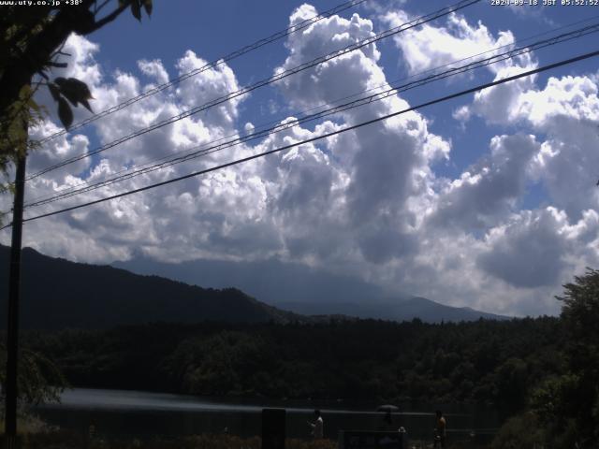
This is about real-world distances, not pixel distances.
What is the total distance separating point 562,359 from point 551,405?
2.30m

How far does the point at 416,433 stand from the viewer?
54281 mm

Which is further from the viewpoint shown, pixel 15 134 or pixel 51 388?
pixel 51 388

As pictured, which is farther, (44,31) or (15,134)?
(15,134)

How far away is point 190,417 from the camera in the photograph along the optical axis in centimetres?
6881

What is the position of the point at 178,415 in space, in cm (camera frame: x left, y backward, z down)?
(1061, -7100, 1676)

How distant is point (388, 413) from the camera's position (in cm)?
3153

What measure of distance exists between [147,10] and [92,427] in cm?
2860

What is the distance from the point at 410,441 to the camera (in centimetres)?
3006

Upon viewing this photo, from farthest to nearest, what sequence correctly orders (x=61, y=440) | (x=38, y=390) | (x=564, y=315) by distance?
1. (x=564, y=315)
2. (x=38, y=390)
3. (x=61, y=440)

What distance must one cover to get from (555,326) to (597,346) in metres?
5.86

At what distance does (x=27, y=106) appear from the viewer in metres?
7.52

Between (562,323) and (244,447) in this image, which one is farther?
(562,323)

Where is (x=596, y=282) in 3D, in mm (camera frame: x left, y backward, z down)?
(-10767, -29375, 2119)

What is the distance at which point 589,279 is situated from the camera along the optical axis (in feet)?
97.5

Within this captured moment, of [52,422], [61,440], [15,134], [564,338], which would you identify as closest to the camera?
[15,134]

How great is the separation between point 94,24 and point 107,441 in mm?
18411

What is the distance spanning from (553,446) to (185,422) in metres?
41.2

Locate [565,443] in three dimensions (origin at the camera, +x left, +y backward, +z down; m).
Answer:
(-8.52, -25.94, 7.02)

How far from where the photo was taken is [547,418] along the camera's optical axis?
94.8 ft

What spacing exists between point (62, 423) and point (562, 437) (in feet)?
119

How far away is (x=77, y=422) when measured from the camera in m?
56.3

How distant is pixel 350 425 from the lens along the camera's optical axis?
210 feet
